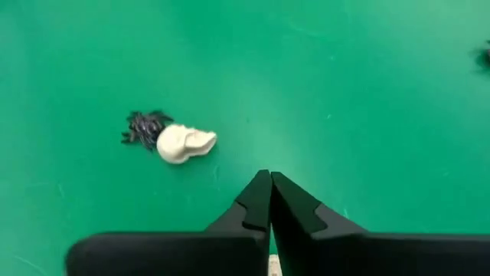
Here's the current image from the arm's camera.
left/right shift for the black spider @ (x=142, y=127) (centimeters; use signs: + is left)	8
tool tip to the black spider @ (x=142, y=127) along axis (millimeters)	57
